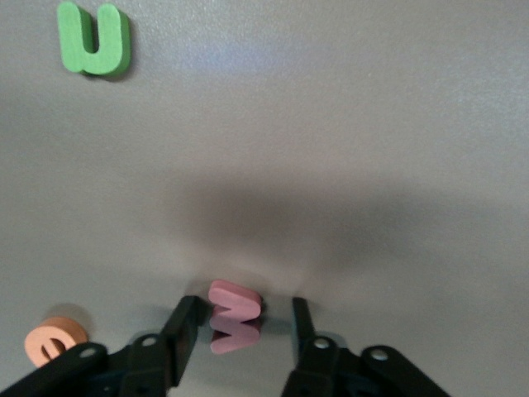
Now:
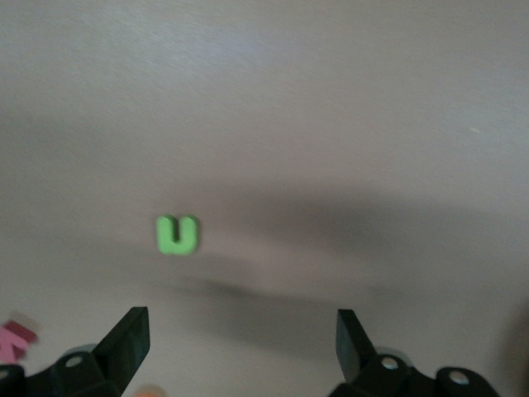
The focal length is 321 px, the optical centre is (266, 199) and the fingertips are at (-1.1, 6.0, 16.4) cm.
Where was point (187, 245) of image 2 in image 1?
[109, 55]
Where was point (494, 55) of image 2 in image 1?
out of view
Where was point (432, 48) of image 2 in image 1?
out of view
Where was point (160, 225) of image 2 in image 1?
[64, 17]
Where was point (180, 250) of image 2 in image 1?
[98, 63]
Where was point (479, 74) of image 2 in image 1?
out of view
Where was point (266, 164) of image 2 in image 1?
out of view
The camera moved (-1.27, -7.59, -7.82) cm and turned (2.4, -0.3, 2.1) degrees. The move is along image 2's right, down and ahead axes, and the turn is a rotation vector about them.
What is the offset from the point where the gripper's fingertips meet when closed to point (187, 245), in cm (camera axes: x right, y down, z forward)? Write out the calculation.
Same point in image 1: (109, 55)
Lens distortion: small
With the camera's turn undone = (109, 55) rotated by (-2.4, 0.3, -2.1) degrees = (109, 77)
Disparity in y = 77 − 245 = -168 px
Pixels from centre = 77 − 199 = -122 px
Depth = (focal length × move down − pixels from centre × move ahead) ÷ disparity = (321 × (-7.59) − (-122) × (-7.82)) ÷ (-168) = (-2436.39 − 954.04) ÷ (-168) = -3390.43 ÷ (-168) = 20.2 cm
Right of the camera = (x − centre x) × depth ÷ focal length = (187 − 266) × 20.2 ÷ 321 = -5.0 cm
Down from the camera = (y − centre y) × depth ÷ focal length = (245 − 199) × 20.2 ÷ 321 = 2.9 cm
Offset = (right, down, depth) − fingertips = (-5.0, 2.9, 20.2) − (-1.1, 6.0, 16.4) = (-3.9, -3.1, 3.8) cm
Is that point where the fingertips would close? no
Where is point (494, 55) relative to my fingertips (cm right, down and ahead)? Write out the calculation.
Same point in image 1: out of view, so can't triangulate
Depth by eye ≈ 18.5 cm
Right of the camera ≈ 13.3 cm
Down from the camera ≈ -8.5 cm
Offset = (right, down, depth) − fingertips = (13.3, -8.5, 18.5) − (-1.1, 6.0, 16.4) = (14.4, -14.5, 2.1) cm
Is that point where the fingertips would close? no
